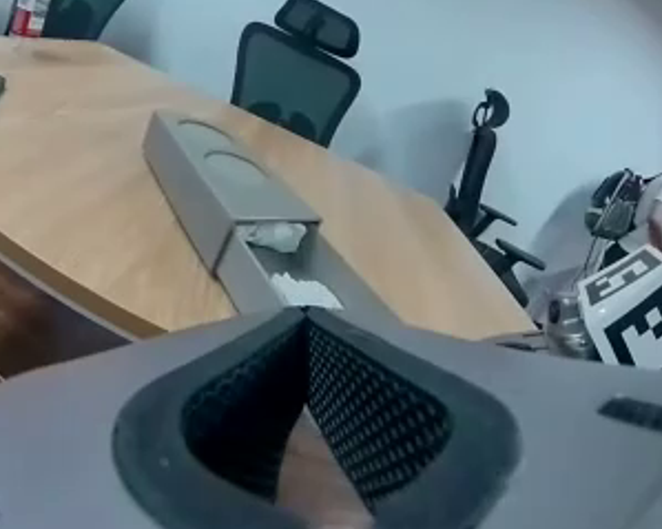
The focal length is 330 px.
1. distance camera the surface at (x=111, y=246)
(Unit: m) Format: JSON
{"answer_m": 0.26}
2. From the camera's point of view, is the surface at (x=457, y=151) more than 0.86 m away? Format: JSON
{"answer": true}
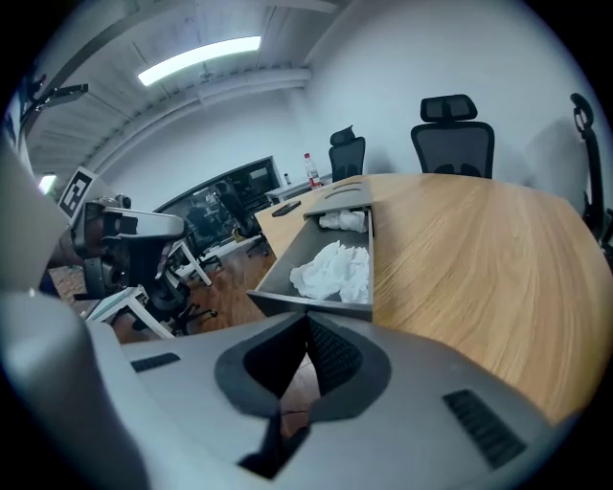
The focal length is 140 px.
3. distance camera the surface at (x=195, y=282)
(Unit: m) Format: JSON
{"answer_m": 2.00}
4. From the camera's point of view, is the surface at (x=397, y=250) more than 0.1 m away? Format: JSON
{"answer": true}
